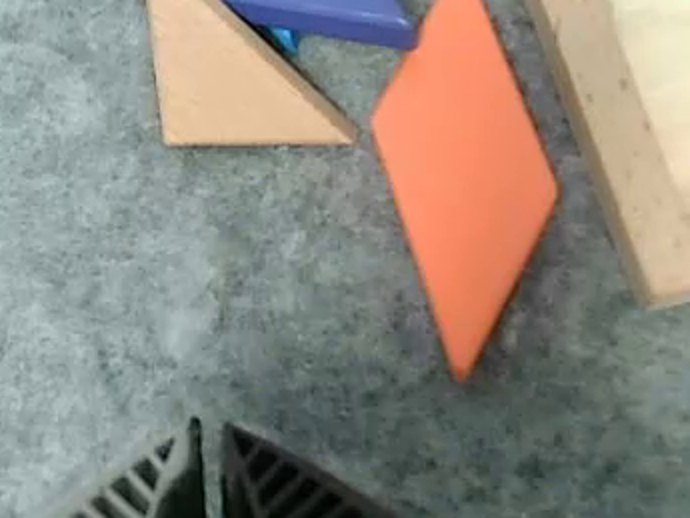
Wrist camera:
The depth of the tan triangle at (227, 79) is 0.147 meters.
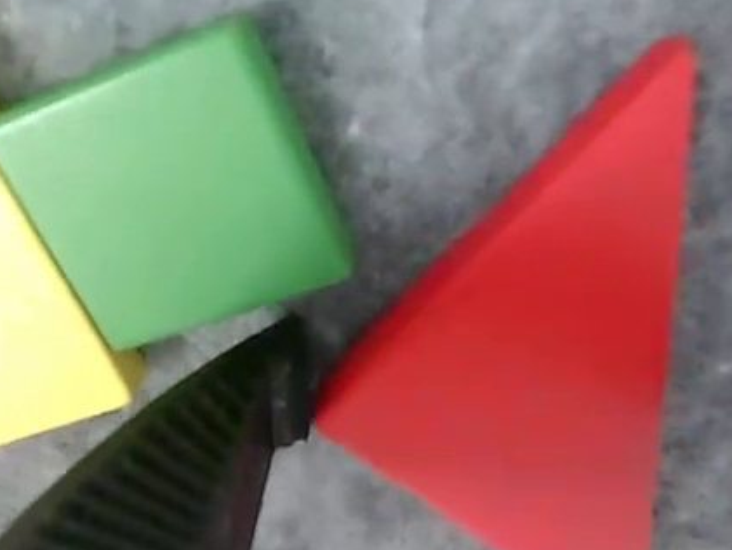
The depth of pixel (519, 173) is 0.108 meters.
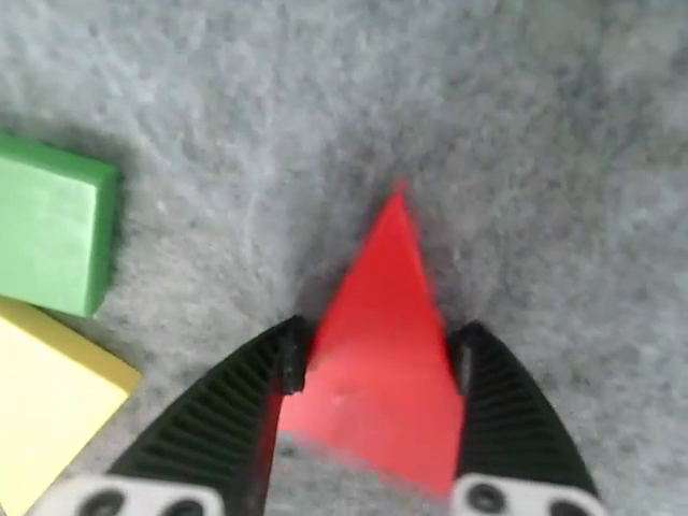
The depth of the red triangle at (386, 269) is 0.104 meters.
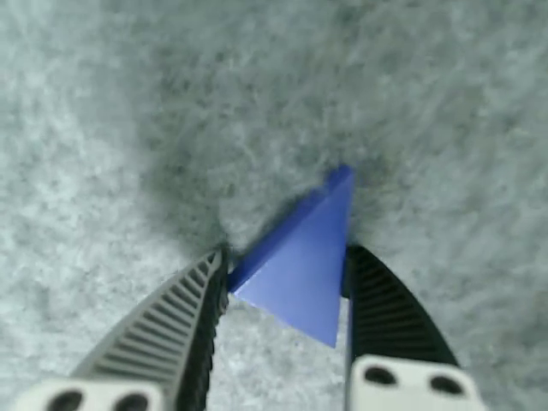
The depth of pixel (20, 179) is 0.115 meters.
